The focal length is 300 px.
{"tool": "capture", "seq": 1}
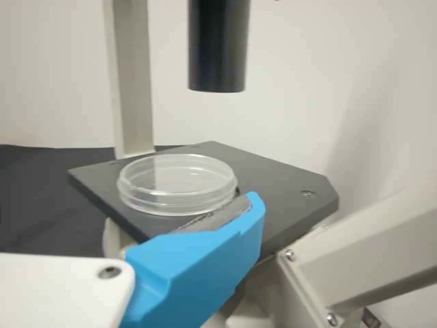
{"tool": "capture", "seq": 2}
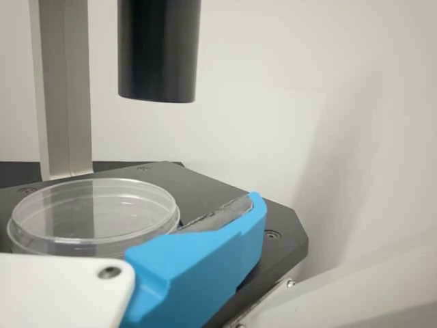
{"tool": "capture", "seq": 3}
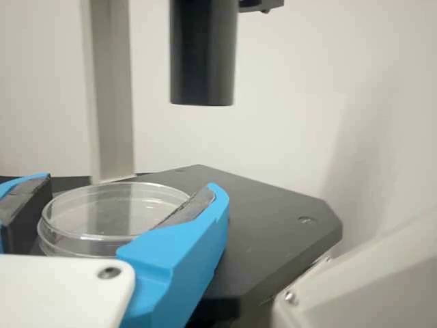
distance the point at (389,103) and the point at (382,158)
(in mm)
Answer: Somewhere around 71 mm.
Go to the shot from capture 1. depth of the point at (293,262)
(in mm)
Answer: I'd say 183 mm.
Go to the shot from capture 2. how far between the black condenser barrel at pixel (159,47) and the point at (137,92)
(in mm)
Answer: Roughly 27 mm in a straight line.
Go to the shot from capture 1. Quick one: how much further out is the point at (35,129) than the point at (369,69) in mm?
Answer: The point at (35,129) is farther by 279 mm.
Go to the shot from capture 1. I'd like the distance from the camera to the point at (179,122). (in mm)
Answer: It's roughly 678 mm from the lens.
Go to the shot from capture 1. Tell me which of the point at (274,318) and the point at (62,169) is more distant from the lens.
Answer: The point at (62,169) is farther.
